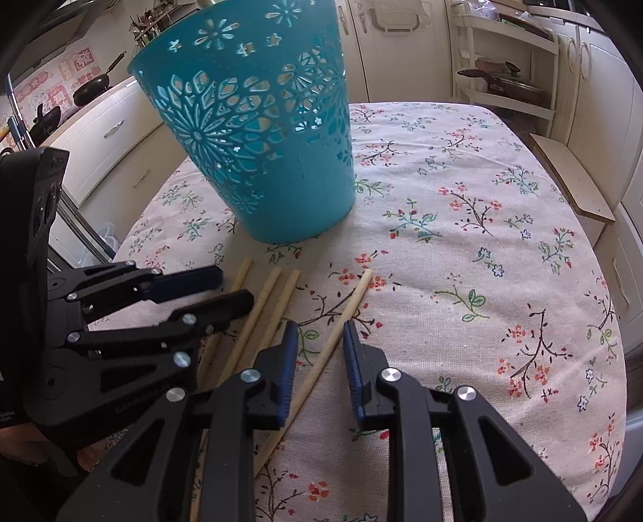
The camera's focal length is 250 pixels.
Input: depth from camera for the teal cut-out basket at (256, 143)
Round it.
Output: 0.11 metres
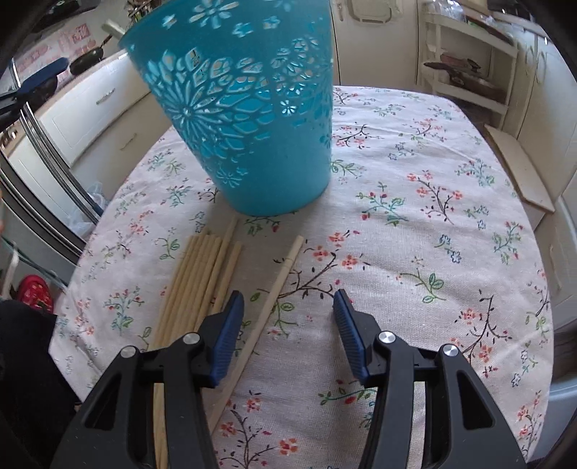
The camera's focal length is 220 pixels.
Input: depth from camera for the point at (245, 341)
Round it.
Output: 0.12 metres
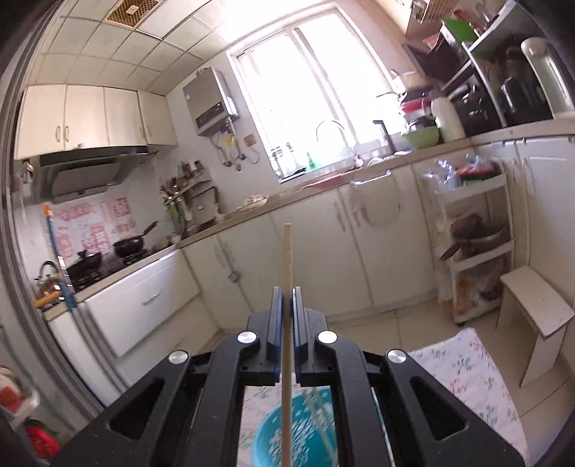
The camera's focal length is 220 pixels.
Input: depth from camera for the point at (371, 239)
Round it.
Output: 1.00 metres
